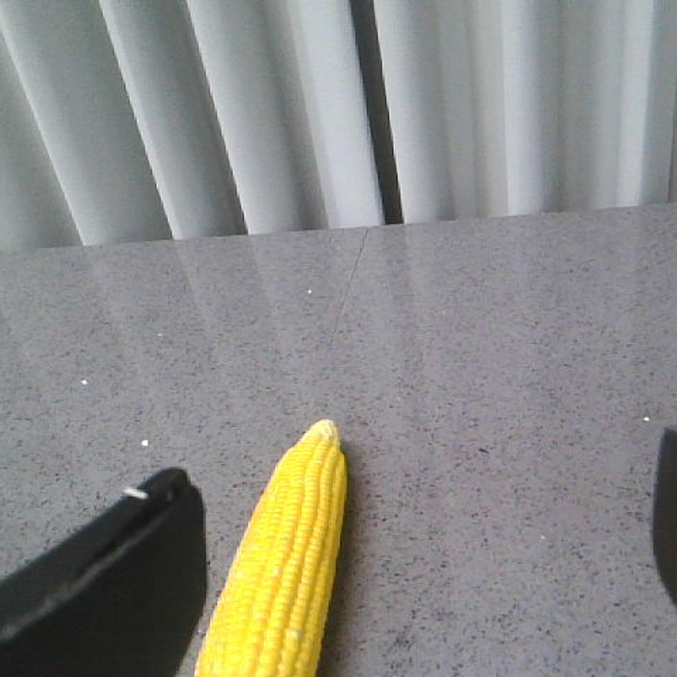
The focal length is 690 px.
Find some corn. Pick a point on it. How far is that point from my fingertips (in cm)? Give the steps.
Where the fingertips would meet: pixel (437, 512), depth ≈ 11.7 cm
Corn: pixel (265, 631), depth ≈ 29.4 cm
Forward = object depth − fingertip depth = 29.4 − 11.7 = 17.7 cm
Right of the fingertips ≈ -6.8 cm
Down from the fingertips ≈ 9.8 cm
Distance = √(forward² + right² + down²) = √(17.7² + (-6.8)² + 9.8²) = 21.3 cm
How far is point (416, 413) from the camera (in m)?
0.475
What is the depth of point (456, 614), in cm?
34.2
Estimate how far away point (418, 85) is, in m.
0.693
